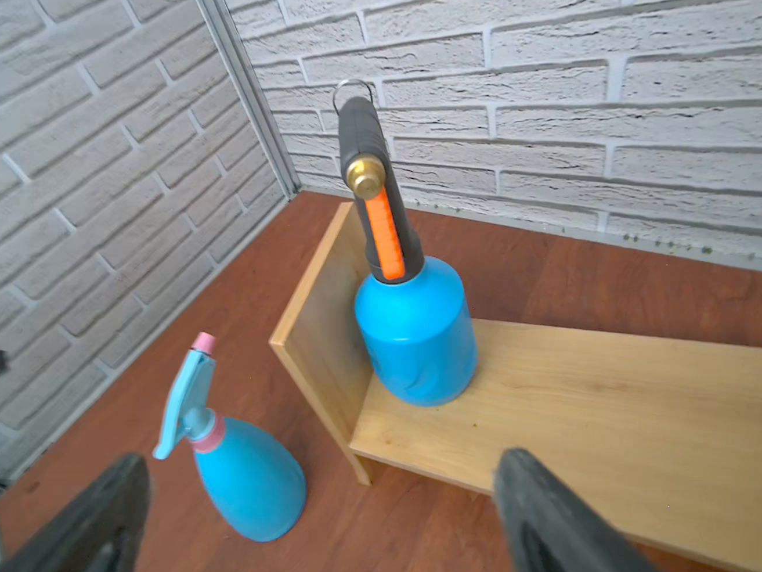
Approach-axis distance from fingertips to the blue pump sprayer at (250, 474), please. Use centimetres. Approx. 17.3cm.
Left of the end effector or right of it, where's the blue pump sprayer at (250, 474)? Should be left.
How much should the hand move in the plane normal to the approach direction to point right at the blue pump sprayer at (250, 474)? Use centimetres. You'd move 7.1cm left and 24.3cm down.
